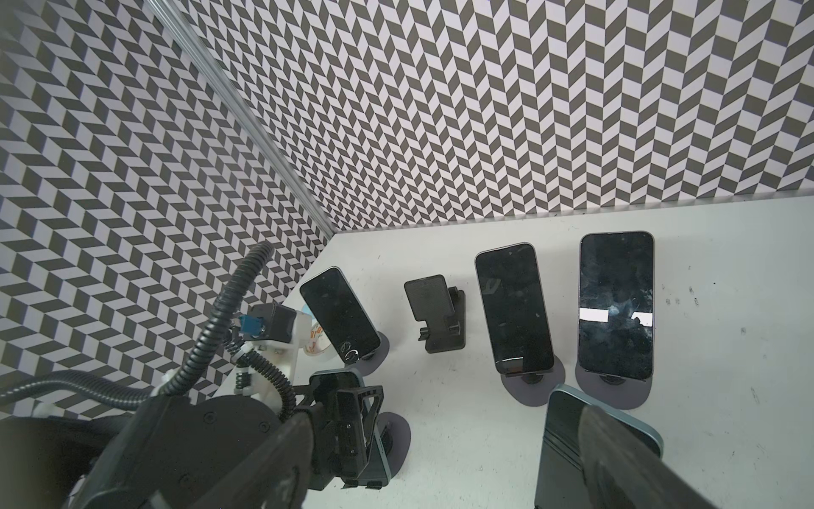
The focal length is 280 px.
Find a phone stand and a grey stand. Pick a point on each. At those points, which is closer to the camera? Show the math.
Phone stand: pixel (436, 303), depth ~ 44.3 cm
Grey stand: pixel (530, 395), depth ~ 37.8 cm
Depths: 37.8 < 44.3
Closer to the camera: grey stand
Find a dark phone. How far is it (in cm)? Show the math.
Location: (326, 292)
Edge pixels: (316, 275), (364, 356)
Span in pixels = sqrt((364 - 316)**2 + (356 - 275)**2) = 94 px
Real span ~ 14.6 cm
Distance = focal length * real span / span in pixels = 280 * 14.6 / 94 = 43.5 cm
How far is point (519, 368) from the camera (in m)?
0.34
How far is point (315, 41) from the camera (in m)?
0.52
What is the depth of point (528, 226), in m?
0.58
